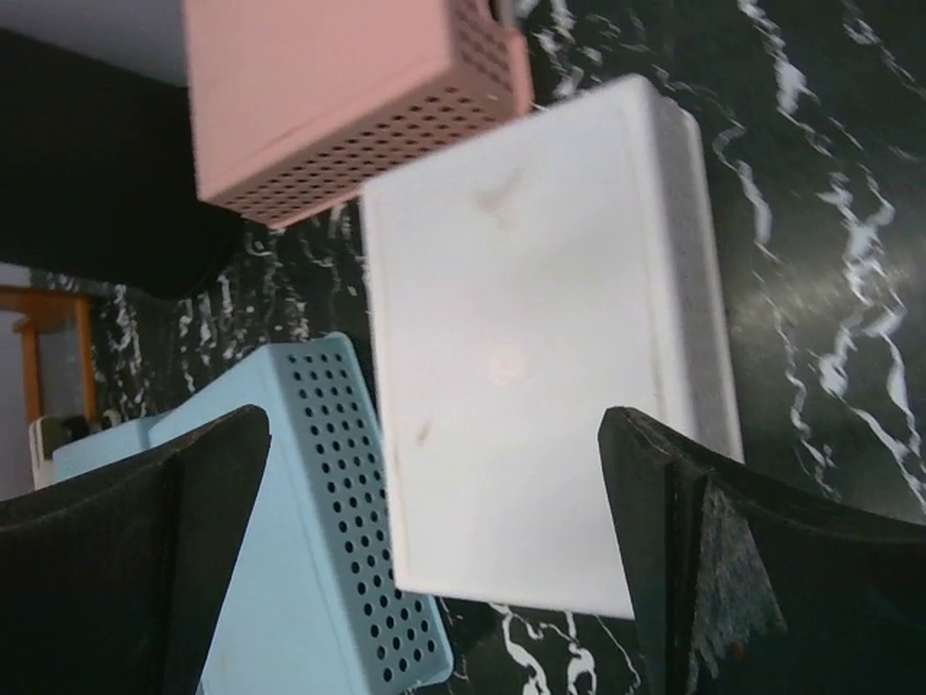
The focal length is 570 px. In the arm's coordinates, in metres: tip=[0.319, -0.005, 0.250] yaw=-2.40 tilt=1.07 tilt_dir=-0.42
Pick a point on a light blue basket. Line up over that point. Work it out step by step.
Light blue basket: at (316, 618)
Spot straight below the gripper: (625, 401)
Gap right in the image ≈ -0.219 m
Gap up in the image ≈ -0.153 m
Image right, in the arm's axes = (cos(yaw), sin(yaw)) = (cos(-2.40), sin(-2.40)) = (-0.737, -0.675)
Image up, in the arm's axes = (-sin(yaw), cos(yaw)) = (0.675, -0.737)
Move = gap right · image right + gap up · image up = -0.219 · (-0.737, -0.675) + (-0.153) · (0.675, -0.737) = (0.058, 0.261) m
Target = tip + move = (0.319, -0.005) + (0.058, 0.261) = (0.377, 0.256) m
Distance to move = √(0.058² + 0.261²) = 0.267 m
Lined up before the move (within 0.02 m)? 0.267 ≥ 0.02, so no
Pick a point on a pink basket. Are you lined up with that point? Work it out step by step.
Pink basket: at (320, 94)
Spot straight below the gripper: (625, 401)
Gap right in the image ≈ -0.213 m
Gap up in the image ≈ 0.214 m
Image right, in the arm's axes = (cos(yaw), sin(yaw)) = (cos(-2.40), sin(-2.40)) = (-0.737, -0.675)
Image up, in the arm's axes = (-sin(yaw), cos(yaw)) = (0.675, -0.737)
Move = gap right · image right + gap up · image up = -0.213 · (-0.737, -0.675) + 0.214 · (0.675, -0.737) = (0.301, -0.014) m
Target = tip + move = (0.319, -0.005) + (0.301, -0.014) = (0.620, -0.019) m
Distance to move = √(0.301² + (-0.014)²) = 0.301 m
Lined up (within 0.02 m)? 0.301 ≥ 0.02, so no
